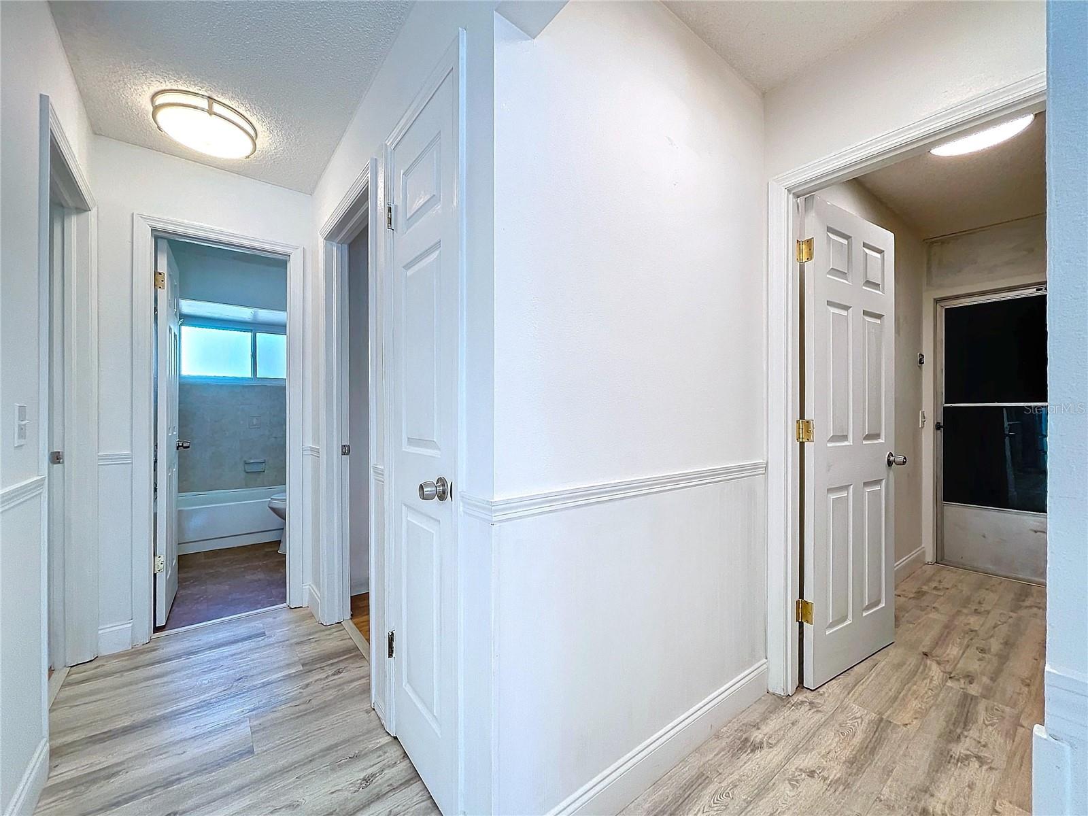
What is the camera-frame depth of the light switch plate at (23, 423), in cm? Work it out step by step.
Edge pixels: (22, 404), (21, 447)
True span parallel to the image plane ≈ 12.2 cm
Apparent span = √((22 - 21)² + (447 - 404)²) = 43 px
Focal length ≈ 480 px
Distance from the camera = focal length · true span / apparent span = 480 · 12.2 / 43 = 136.2 cm
